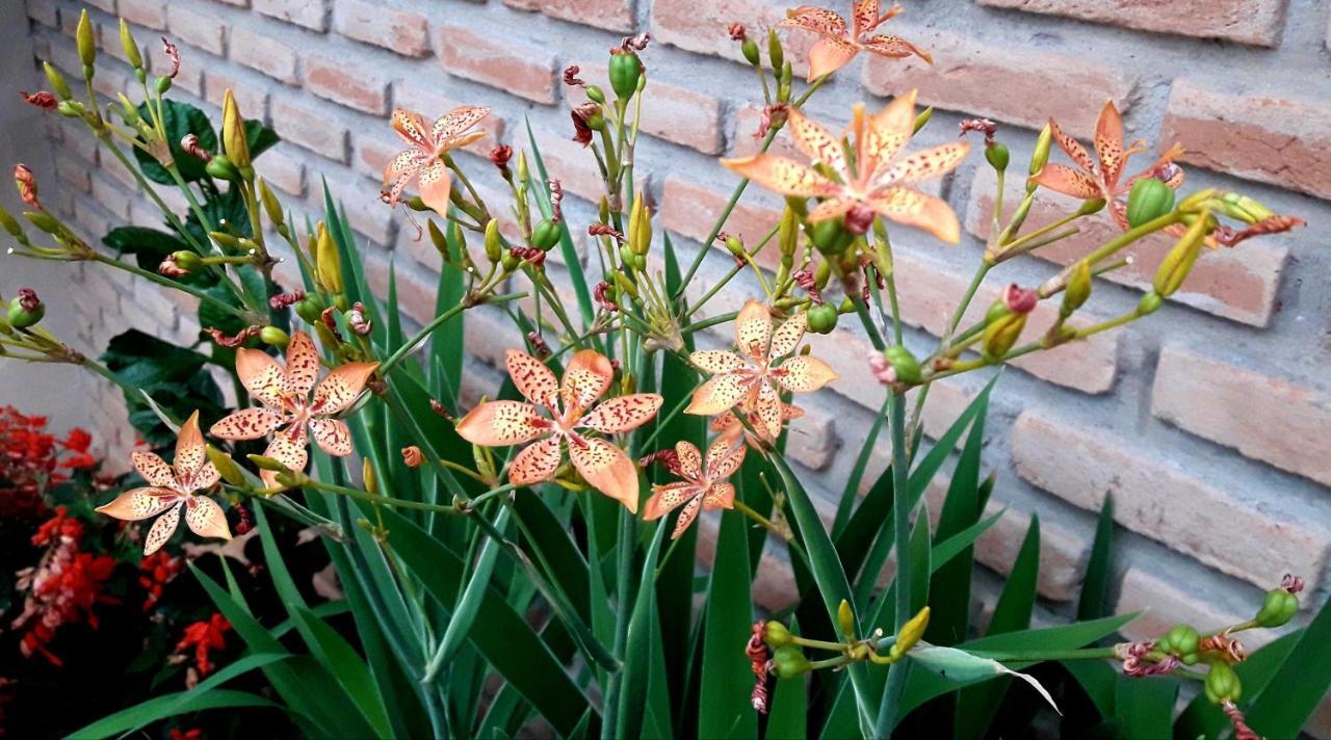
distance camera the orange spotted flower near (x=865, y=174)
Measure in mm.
353 mm, roughly.

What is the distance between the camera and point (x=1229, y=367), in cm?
Estimated at 55 cm.

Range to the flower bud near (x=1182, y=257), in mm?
The camera is 338 mm from the flower bud near (x=1182, y=257).

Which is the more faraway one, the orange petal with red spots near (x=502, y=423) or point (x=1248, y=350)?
The more distant is point (x=1248, y=350).

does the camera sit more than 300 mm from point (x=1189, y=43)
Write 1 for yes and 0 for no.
1

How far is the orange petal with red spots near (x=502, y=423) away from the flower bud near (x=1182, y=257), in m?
Best guess: 0.19 m.

